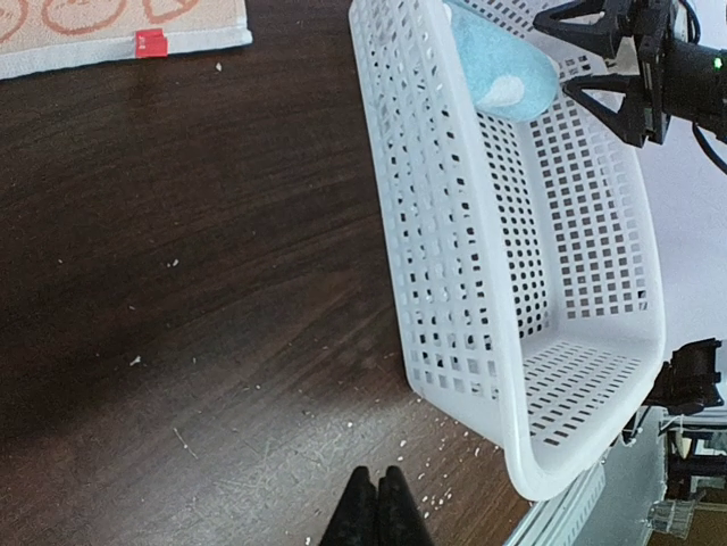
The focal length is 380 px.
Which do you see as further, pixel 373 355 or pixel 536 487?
pixel 373 355

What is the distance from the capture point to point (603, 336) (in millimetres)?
298

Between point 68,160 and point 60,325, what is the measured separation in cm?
7.5

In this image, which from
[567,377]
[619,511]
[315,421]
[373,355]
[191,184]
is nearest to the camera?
[191,184]

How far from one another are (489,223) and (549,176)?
0.219 metres

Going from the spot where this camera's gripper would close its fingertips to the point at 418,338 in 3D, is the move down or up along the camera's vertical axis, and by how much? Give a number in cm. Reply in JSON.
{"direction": "up", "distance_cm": 2.3}

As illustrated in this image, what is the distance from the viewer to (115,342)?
0.456 feet

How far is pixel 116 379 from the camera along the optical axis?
13.7 centimetres

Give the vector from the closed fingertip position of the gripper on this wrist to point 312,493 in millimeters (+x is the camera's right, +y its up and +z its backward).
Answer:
(-34, -60, -90)

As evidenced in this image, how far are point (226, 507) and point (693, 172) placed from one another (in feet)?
2.251

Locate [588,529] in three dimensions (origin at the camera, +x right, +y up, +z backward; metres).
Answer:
(0.278, -0.316, -0.368)

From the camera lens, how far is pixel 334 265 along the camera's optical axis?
8.24 inches

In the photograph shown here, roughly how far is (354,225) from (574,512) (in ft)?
1.315

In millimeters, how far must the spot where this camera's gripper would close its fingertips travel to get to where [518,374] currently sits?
70

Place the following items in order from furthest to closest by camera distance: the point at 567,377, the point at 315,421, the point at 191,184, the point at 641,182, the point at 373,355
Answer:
the point at 641,182 > the point at 567,377 > the point at 373,355 > the point at 315,421 > the point at 191,184

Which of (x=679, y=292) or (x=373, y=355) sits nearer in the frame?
(x=373, y=355)

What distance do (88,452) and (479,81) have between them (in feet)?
1.022

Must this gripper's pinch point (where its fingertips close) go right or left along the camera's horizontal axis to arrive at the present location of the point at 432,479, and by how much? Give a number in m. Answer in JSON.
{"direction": "right", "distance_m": 0.039}

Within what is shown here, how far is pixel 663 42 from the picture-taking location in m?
0.163

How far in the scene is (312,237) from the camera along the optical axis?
0.203 m

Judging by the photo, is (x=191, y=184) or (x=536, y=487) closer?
(x=536, y=487)

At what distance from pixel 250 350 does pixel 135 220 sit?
0.083 meters

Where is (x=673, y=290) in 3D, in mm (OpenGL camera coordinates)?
(534, -12, -537)

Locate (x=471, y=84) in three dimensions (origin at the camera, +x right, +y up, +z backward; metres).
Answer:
(0.068, 0.137, -0.233)

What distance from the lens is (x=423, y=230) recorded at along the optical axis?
0.641 feet

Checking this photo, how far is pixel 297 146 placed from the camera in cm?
20.3

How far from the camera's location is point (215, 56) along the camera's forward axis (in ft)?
0.582
